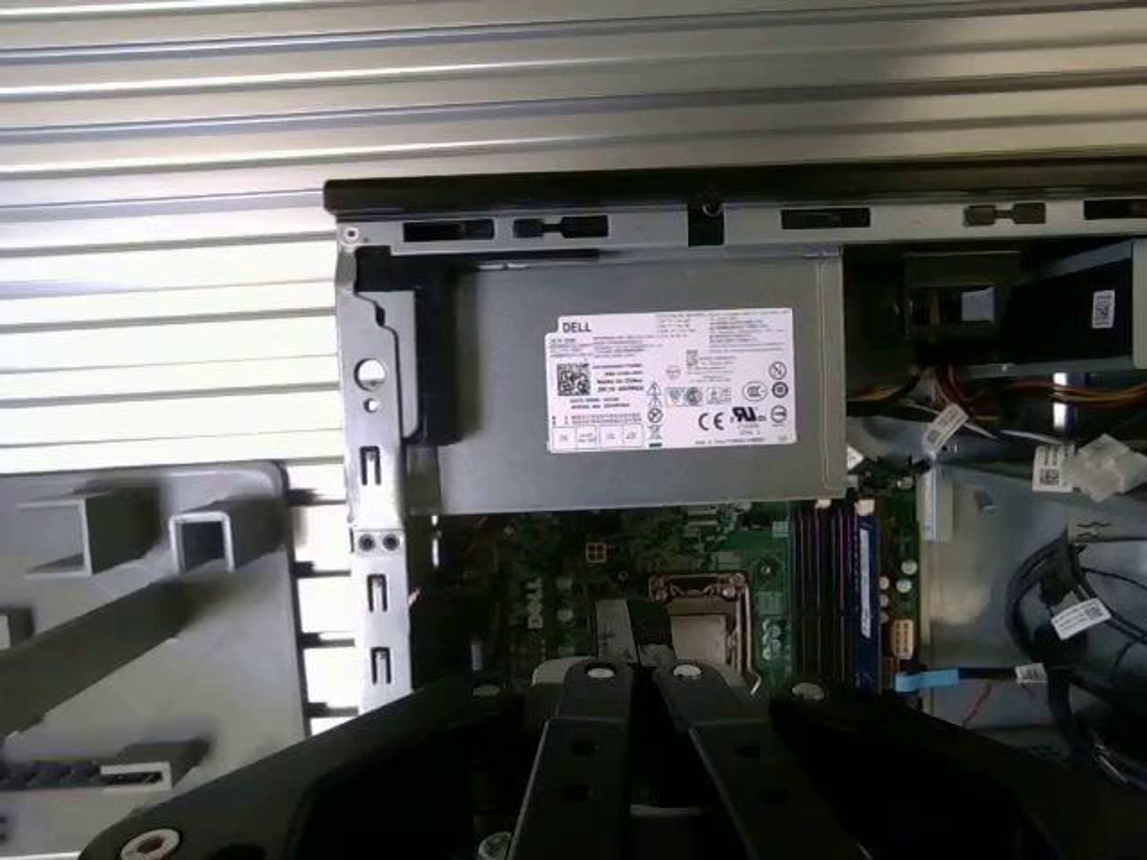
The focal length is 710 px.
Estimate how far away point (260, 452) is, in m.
0.379
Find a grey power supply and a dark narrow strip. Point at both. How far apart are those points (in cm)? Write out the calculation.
Grey power supply: pixel (626, 384), depth ≈ 22.3 cm
Dark narrow strip: pixel (92, 774), depth ≈ 36.9 cm
Gap across the image ≈ 33.3 cm
Depth gap = 36.9 − 22.3 = 14.6 cm
Straight-line distance = √(gap across the image² + depth gap²) = √(33.3² + 14.6²) = 36.4 cm
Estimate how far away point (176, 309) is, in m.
0.374
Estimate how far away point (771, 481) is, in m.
0.225
